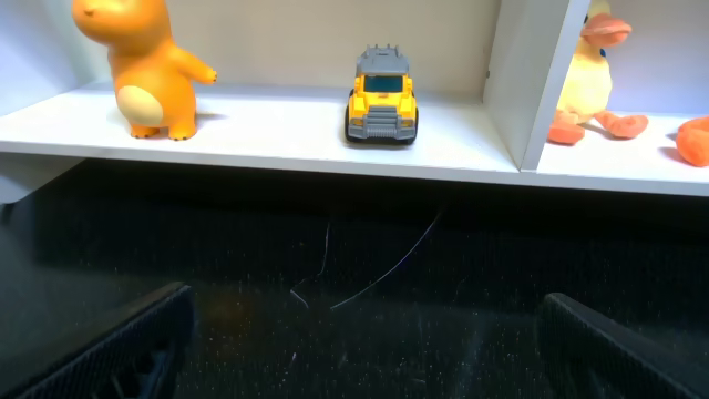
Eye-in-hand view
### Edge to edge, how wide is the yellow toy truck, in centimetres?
Around 5.2 centimetres

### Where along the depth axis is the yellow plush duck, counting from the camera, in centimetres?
Around 32.6 centimetres

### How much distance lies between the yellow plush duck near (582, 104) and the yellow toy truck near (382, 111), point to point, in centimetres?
Around 19.1 centimetres

